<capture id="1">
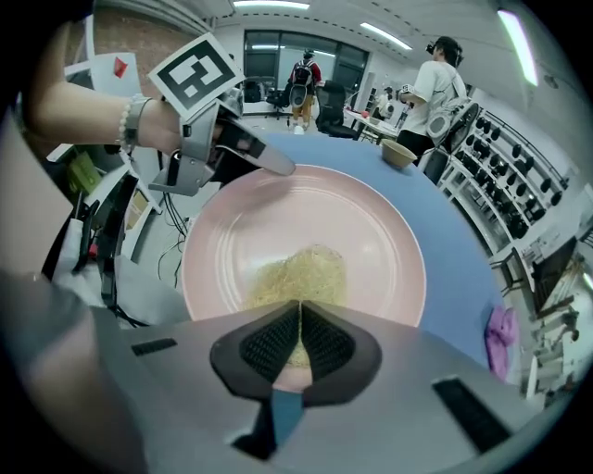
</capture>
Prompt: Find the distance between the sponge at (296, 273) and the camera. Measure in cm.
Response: 12.3 centimetres

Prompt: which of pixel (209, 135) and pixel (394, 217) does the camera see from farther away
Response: pixel (394, 217)

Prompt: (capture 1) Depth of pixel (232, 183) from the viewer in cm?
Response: 15.6 centimetres

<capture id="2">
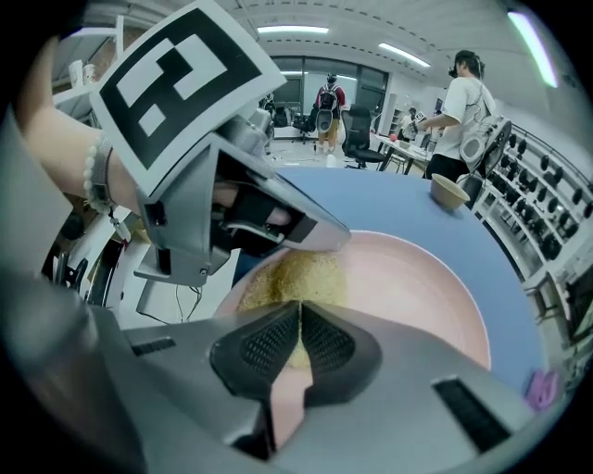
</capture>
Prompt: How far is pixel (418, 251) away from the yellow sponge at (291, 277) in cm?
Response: 13.6 centimetres

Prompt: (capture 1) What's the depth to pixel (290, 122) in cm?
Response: 273.2 centimetres

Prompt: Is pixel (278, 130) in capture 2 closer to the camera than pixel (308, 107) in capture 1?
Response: nope

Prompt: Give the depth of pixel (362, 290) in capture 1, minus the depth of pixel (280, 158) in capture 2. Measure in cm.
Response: -237.3 centimetres

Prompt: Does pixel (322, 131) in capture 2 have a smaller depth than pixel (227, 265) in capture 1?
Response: nope

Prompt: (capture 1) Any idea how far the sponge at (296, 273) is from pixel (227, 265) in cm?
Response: 7.4 centimetres

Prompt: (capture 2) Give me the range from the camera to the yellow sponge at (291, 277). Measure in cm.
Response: 11.0 centimetres

